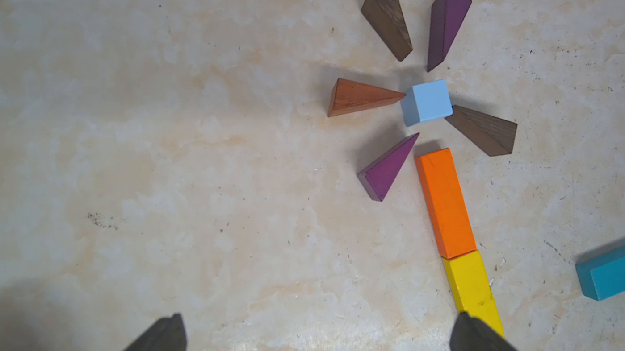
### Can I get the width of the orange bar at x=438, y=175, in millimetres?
Approx. 33 millimetres.

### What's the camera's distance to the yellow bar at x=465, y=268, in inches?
Approx. 10.3 inches.

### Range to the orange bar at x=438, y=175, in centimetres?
Approx. 26.4 centimetres.

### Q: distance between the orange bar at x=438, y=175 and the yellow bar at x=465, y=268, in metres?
Approx. 0.079 metres.

